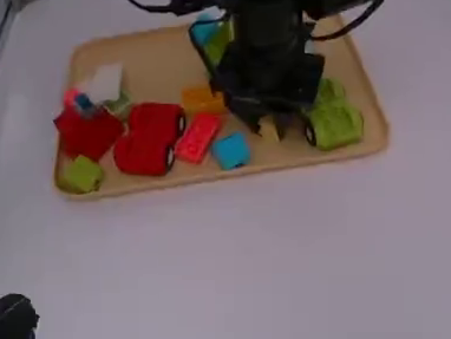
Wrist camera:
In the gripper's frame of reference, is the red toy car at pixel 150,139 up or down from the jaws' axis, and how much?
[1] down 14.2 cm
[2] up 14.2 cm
[1] down 14.2 cm
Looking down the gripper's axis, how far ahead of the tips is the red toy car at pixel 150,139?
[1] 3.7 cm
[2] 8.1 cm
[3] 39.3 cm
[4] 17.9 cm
[3] 39.3 cm
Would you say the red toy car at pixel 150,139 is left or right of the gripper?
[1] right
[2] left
[2] left
